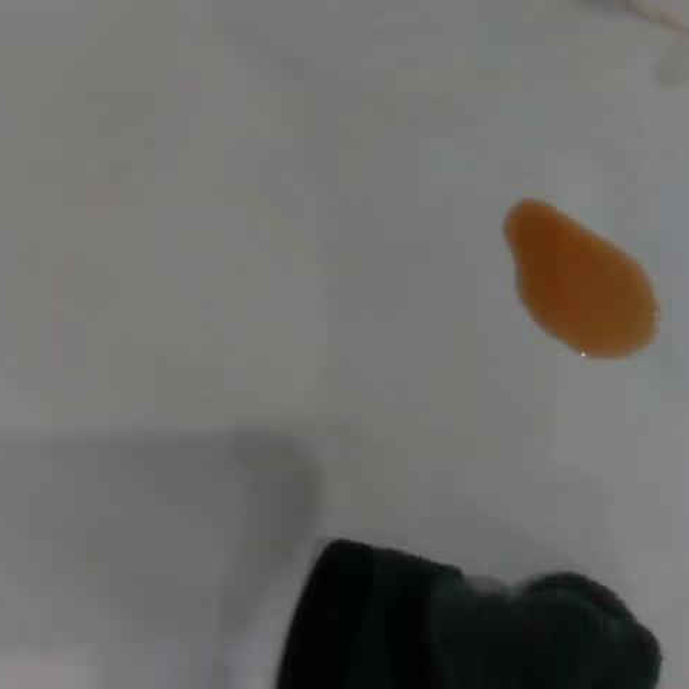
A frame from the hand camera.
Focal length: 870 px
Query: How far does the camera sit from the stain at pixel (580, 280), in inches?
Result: 9.5 in.
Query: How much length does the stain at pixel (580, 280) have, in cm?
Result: Roughly 4.7 cm at its longest.
